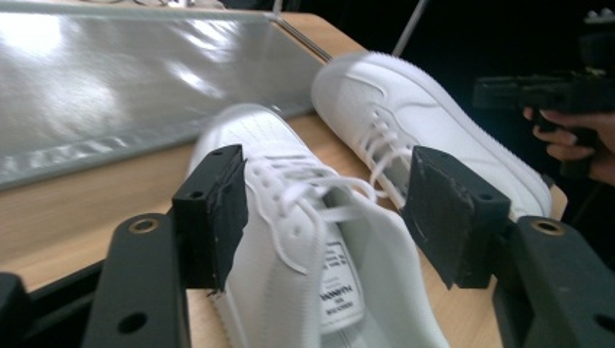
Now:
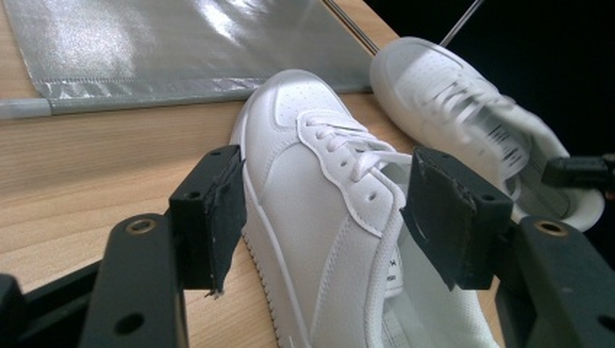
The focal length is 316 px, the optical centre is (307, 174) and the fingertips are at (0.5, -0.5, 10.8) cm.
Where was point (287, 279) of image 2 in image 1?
[237, 321]
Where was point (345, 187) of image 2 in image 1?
[275, 224]
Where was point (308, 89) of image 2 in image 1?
[253, 122]
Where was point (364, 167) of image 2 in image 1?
[291, 200]
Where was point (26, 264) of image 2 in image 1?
out of view
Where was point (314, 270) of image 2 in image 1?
[254, 312]
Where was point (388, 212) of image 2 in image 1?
[309, 246]
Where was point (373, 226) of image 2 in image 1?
[298, 263]
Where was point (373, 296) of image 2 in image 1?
[303, 336]
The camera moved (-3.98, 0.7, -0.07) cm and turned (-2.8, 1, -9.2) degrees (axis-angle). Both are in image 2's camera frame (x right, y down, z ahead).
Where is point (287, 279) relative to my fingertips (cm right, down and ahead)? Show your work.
In image 1: (237, 321)
Lens distortion: small
Without the rotation = (237, 321) rotated by (2.8, -1, 9.2) degrees = (212, 290)
Parallax in x = 212 - 287 = -75 px
Pixels from centre = 212 - 307 = -95 px
Depth = (focal length * move right - pixels from centre * move ahead) / parallax = (316 * (-3.98) - (-95) * (-0.07)) / (-75) = (-1257.68 - 6.65) / (-75) = -1264.33 / (-75) = 16.9 cm
Right of the camera = (x - centre x) * depth / focal length = (287 - 307) * 16.9 / 316 = -1.1 cm
Down from the camera = (y - centre y) * depth / focal length = (279 - 174) * 16.9 / 316 = 5.6 cm
Offset = (right, down, depth) - fingertips = (-1.1, 5.6, 16.9) - (0.5, -0.5, 10.8) = (-1.6, 6.1, 6.1) cm
Between the fingers? no
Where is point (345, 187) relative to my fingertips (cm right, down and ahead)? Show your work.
In image 1: (275, 224)
Lens distortion: small
Without the rotation = (275, 224) rotated by (2.8, -1, 9.2) degrees = (263, 202)
Parallax in x = 263 - 345 = -82 px
Pixels from centre = 263 - 307 = -44 px
Depth = (focal length * move right - pixels from centre * move ahead) / parallax = (316 * (-3.98) - (-44) * (-0.07)) / (-82) = (-1257.68 - 3.08) / (-82) = -1260.76 / (-82) = 15.4 cm
Right of the camera = (x - centre x) * depth / focal length = (345 - 307) * 15.4 / 316 = 1.9 cm
Down from the camera = (y - centre y) * depth / focal length = (187 - 174) * 15.4 / 316 = 0.6 cm
Offset = (right, down, depth) - fingertips = (1.9, 0.6, 15.4) - (0.5, -0.5, 10.8) = (1.4, 1.1, 4.6) cm
Between the fingers? no
